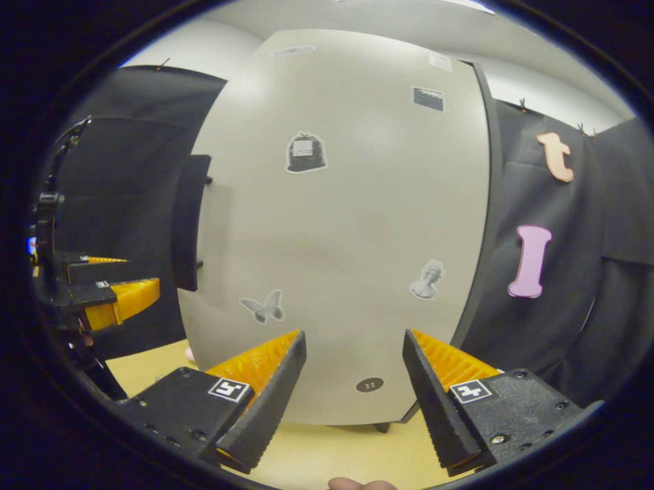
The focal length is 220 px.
Input: Please report the distance between the lens and the point at (x=282, y=106). Give it in cm. Tell me briefly.
Output: Seen from the camera, the point at (x=282, y=106) lies at a depth of 16.7 centimeters.
Input: Report the point-to-point distance between the point at (x=520, y=156) and the point at (x=282, y=106). Give it in cm. Tell me briefly.
Output: Measured point to point, the point at (x=520, y=156) and the point at (x=282, y=106) are 94.3 centimeters apart.
Input: the depth at the point at (x=358, y=131) (cm)? Tell me briefly.
Output: The estimated depth of the point at (x=358, y=131) from the camera is 17.9 centimeters.
